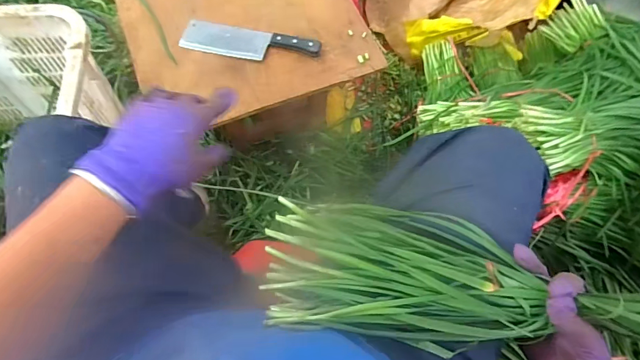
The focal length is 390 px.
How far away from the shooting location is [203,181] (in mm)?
841

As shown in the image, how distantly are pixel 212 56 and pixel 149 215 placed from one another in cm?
44.2

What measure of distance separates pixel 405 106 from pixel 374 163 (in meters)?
0.202

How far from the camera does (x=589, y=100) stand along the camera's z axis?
67.1 cm

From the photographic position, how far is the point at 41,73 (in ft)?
2.607

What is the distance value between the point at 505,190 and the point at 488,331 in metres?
0.158

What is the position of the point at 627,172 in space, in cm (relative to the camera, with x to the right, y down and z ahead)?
(48.7, -1.1, 61.2)

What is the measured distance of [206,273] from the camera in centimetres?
47.6

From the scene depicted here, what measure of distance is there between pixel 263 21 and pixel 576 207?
66.5 centimetres

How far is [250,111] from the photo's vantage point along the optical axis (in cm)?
69.9

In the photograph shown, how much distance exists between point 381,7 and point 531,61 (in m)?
0.470

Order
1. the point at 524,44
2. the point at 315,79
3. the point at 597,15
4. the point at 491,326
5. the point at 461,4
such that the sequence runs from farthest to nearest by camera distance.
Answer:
the point at 461,4 > the point at 524,44 > the point at 597,15 > the point at 315,79 > the point at 491,326

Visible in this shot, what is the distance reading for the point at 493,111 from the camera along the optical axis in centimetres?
65.3

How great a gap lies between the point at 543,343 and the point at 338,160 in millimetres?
606

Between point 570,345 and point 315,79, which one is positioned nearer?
point 570,345

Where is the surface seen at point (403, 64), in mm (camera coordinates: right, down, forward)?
(233, -322, 1081)

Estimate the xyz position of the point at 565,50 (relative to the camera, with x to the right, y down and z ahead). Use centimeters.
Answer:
(54.8, -28.9, 86.3)

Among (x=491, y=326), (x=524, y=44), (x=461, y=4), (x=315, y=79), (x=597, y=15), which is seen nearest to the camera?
(x=491, y=326)

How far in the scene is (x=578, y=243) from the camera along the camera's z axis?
674mm

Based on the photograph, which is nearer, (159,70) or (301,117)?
(159,70)

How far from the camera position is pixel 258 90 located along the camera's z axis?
72.9 cm

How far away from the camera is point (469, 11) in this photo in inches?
45.01

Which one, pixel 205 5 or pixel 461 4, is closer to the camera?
pixel 205 5
